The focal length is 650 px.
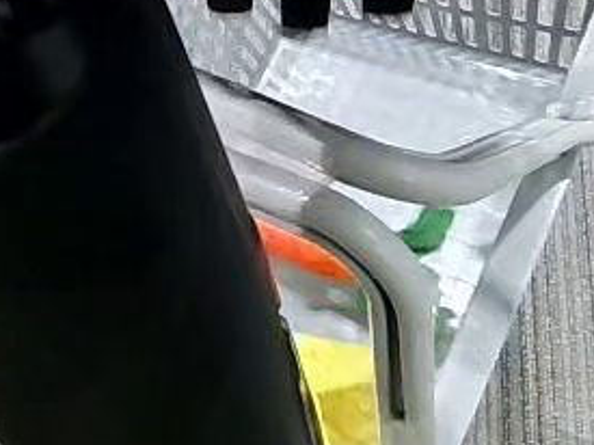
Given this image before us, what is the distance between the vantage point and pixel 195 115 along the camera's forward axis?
0.073m

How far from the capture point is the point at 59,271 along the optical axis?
0.067 metres

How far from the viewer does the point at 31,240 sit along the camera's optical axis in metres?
0.063

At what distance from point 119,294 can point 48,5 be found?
0.032m

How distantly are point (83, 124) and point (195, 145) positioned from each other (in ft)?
0.052

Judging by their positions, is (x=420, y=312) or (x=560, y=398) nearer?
(x=420, y=312)

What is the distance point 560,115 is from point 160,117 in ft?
0.622

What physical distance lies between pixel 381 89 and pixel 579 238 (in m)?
0.276

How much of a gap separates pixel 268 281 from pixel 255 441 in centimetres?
2.2

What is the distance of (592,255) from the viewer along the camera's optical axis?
2.023 feet

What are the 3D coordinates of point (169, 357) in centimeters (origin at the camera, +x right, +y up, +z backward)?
(-1.6, -1.6, -8.1)

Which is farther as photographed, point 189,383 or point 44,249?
point 189,383

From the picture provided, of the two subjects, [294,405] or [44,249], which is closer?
[44,249]

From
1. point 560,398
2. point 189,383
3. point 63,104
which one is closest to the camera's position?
point 63,104

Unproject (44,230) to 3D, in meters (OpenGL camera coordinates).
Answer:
(-0.025, -0.001, -0.063)

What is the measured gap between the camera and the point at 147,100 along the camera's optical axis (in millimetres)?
64

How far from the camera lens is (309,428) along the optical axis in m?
0.114

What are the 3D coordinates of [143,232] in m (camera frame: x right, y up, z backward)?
(-0.016, -0.001, -0.069)

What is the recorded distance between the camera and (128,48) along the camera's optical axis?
0.060 m

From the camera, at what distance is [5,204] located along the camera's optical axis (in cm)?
5.9

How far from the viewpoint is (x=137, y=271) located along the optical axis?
7.2 centimetres

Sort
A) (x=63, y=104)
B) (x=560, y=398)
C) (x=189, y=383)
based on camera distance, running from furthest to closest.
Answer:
1. (x=560, y=398)
2. (x=189, y=383)
3. (x=63, y=104)

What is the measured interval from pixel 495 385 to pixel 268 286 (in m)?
0.551
